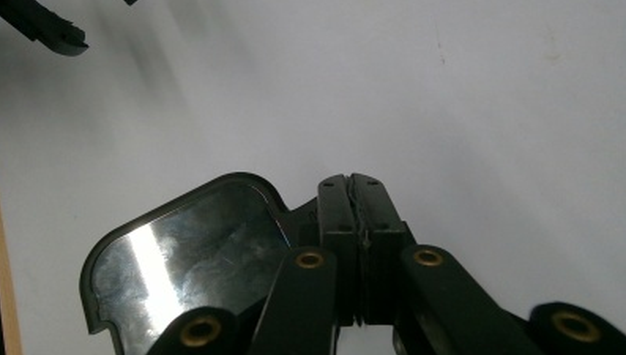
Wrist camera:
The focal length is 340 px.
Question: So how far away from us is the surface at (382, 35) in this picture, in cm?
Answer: 25.0 cm.

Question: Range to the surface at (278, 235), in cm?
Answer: 10.7 cm.

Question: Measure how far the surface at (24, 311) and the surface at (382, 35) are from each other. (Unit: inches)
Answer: Best guess: 11.7 in.

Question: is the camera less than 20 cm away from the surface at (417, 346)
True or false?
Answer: True.

